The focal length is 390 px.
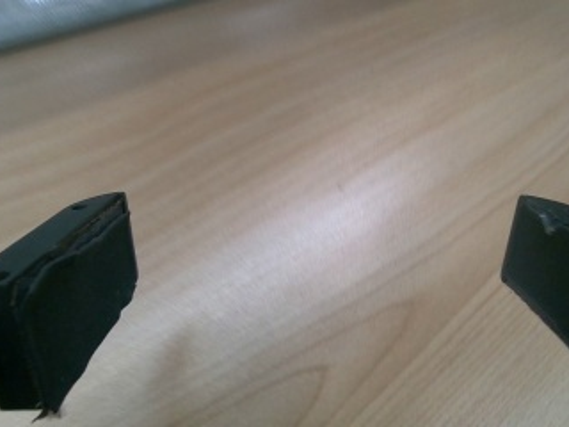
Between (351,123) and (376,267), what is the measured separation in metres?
0.075

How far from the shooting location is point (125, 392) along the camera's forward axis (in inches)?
4.55

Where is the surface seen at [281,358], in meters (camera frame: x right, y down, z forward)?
(-0.001, 0.047, 0.124)

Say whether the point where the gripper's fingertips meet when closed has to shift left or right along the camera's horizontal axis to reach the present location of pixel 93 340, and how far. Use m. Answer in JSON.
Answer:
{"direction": "left", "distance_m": 0.045}

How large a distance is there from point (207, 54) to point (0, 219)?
122 millimetres

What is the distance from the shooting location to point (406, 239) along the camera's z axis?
0.497ft

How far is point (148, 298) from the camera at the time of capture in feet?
0.431

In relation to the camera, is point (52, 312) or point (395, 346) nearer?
point (52, 312)

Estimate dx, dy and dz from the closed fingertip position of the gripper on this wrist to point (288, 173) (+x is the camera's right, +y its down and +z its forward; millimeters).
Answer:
(-6, -12, 57)

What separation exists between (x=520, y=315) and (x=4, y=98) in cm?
23.2

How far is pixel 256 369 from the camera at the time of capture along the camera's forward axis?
0.398 ft

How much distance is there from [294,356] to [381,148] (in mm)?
101

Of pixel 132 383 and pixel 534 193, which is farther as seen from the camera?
pixel 534 193

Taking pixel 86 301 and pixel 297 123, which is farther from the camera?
pixel 297 123

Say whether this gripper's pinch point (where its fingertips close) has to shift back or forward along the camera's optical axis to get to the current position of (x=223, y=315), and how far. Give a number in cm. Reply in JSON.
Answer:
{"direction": "forward", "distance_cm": 2.2}

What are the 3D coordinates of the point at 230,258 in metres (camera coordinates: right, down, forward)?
(-0.019, 0.016, 0.141)

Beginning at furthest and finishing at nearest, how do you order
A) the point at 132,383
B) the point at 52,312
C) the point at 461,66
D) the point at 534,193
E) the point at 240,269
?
the point at 461,66 → the point at 534,193 → the point at 240,269 → the point at 132,383 → the point at 52,312

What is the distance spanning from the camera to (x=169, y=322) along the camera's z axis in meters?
0.127

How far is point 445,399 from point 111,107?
0.178 metres

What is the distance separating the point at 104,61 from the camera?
193mm

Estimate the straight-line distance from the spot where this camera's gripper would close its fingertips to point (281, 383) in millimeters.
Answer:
59

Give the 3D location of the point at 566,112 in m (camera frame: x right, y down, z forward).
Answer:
(0.153, -0.055, 0.203)

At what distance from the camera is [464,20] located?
0.244 metres

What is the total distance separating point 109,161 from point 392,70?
0.151m

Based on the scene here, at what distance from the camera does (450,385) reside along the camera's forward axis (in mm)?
124

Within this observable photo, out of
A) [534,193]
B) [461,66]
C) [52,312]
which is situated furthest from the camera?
[461,66]

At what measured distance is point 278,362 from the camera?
123 mm
